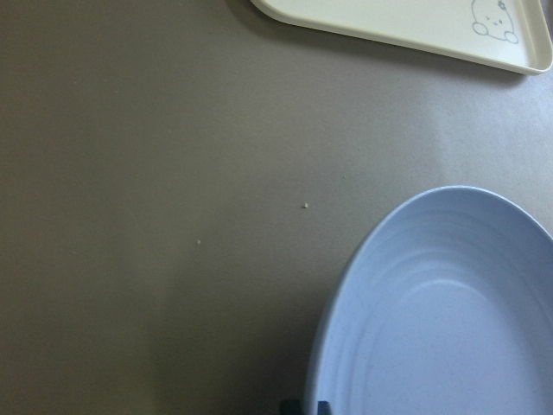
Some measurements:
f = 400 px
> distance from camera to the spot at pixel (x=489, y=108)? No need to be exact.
The distance from the camera to the spot at pixel (x=489, y=108) is 33 cm.
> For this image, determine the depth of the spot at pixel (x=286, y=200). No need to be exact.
The spot at pixel (x=286, y=200) sits 23 cm from the camera.
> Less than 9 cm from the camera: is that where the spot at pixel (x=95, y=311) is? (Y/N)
N
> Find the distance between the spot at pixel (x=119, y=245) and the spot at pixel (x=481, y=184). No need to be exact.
The estimated distance from the spot at pixel (x=481, y=184) to the spot at pixel (x=119, y=245) is 26 cm.
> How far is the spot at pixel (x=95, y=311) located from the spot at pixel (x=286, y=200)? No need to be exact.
The segment joining the spot at pixel (x=95, y=311) and the spot at pixel (x=286, y=200) has a length of 11 cm.
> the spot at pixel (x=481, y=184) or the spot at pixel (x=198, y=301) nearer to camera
Looking at the spot at pixel (x=481, y=184) and the spot at pixel (x=198, y=301), what sits nearer the lens is the spot at pixel (x=198, y=301).
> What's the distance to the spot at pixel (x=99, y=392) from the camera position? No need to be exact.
From where the picture was taken, the spot at pixel (x=99, y=392) is about 17 cm away.
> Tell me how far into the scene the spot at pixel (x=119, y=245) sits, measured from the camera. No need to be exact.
Relative to the camera, the spot at pixel (x=119, y=245) sits at a depth of 19 cm.
